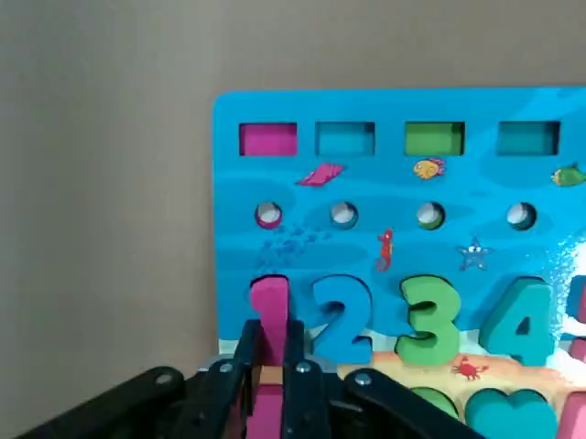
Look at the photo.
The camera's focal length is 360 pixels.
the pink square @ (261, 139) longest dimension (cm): 2.5
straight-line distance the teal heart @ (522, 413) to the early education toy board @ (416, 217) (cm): 10.2
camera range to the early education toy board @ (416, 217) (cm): 15.5
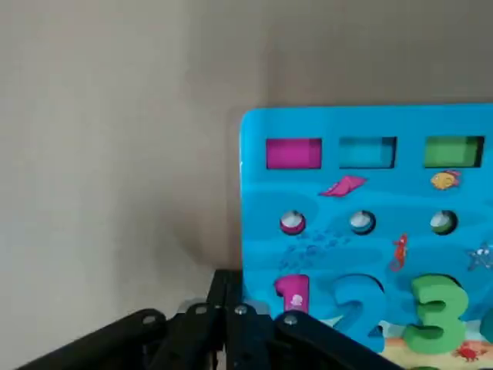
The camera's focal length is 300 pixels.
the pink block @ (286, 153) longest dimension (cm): 2.4
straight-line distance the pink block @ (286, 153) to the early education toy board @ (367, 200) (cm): 4.3
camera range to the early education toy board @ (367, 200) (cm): 13.6
